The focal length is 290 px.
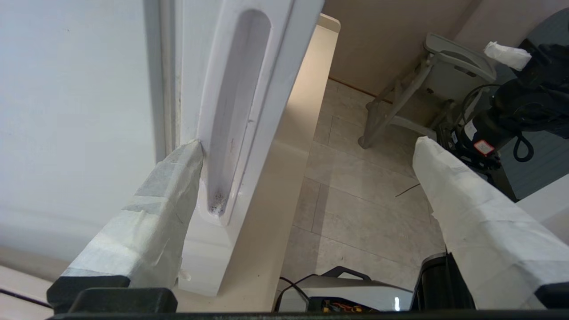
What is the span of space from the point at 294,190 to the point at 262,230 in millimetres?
90

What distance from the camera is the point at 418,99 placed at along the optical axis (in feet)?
5.383

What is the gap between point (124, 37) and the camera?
110mm

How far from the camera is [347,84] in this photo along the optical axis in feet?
6.563

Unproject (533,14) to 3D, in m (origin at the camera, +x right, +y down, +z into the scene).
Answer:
(1.248, -0.736, 1.432)

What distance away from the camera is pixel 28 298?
0.256 metres

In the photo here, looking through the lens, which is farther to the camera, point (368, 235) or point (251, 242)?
point (368, 235)

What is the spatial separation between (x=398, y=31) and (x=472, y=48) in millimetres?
417

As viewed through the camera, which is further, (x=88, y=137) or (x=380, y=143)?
(x=380, y=143)

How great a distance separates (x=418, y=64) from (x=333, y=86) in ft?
2.000

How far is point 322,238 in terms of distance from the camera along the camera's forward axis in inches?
51.19

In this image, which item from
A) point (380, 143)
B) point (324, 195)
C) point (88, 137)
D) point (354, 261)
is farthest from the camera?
point (380, 143)

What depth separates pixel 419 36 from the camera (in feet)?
5.415

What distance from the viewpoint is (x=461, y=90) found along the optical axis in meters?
1.483

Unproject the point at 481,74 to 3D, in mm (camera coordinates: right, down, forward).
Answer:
(964, -427, 1390)

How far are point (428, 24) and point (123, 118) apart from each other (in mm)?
1863

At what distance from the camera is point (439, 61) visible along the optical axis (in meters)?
1.420

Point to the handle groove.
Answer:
(233, 110)
